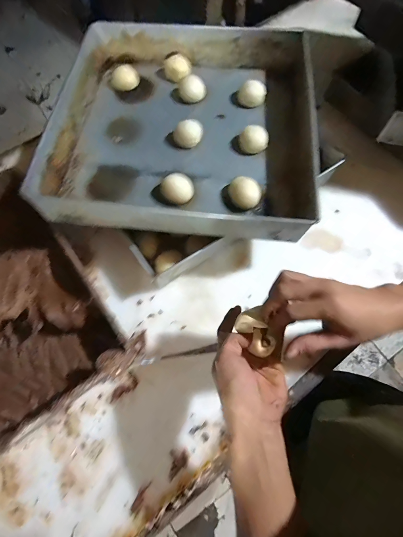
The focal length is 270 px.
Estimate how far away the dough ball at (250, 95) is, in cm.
52.3
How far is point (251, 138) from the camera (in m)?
0.468
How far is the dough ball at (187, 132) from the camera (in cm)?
48.8
